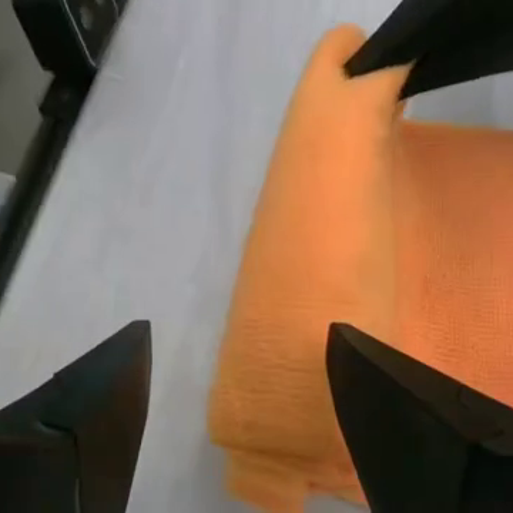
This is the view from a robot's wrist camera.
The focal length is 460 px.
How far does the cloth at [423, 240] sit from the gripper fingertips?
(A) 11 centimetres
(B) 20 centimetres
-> A
